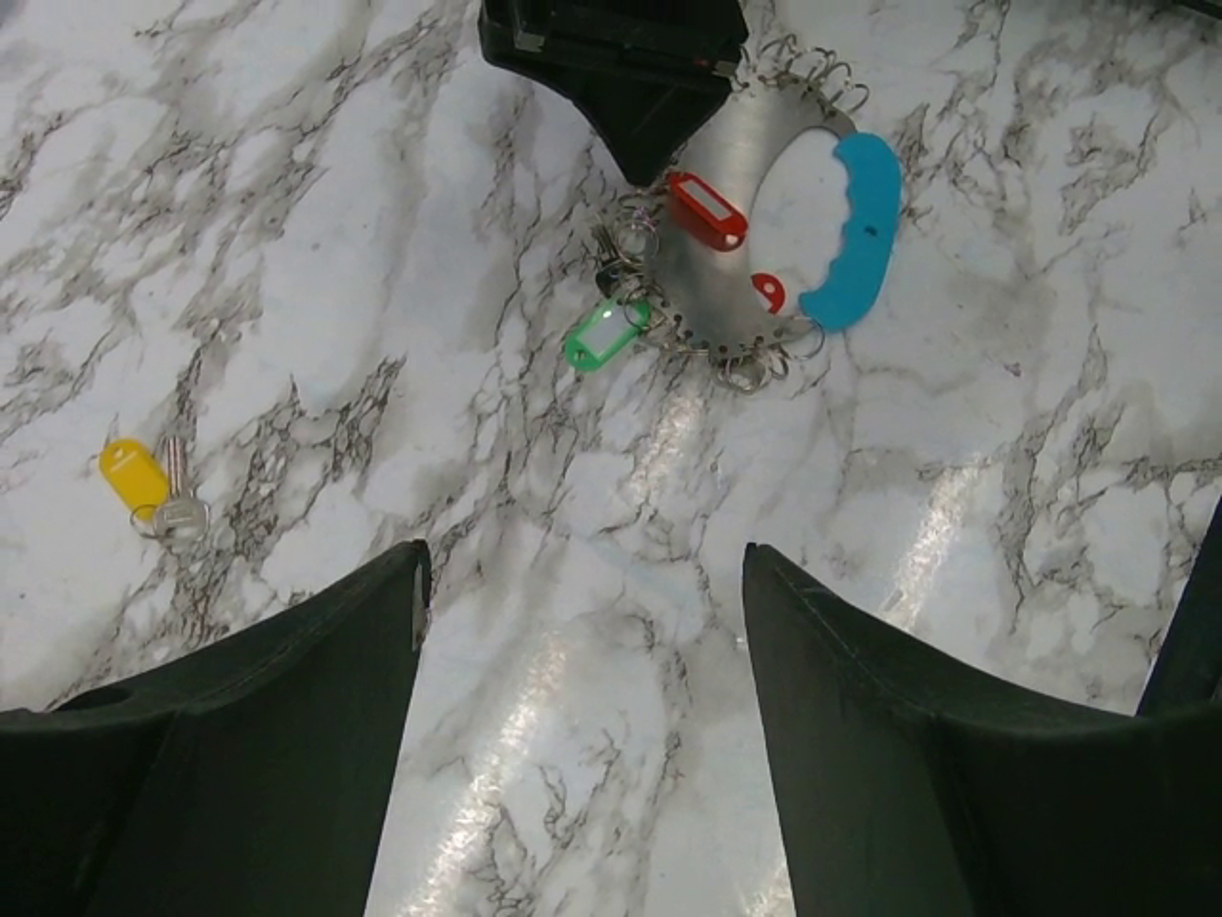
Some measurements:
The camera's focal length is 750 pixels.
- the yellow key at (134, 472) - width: 2.3 cm
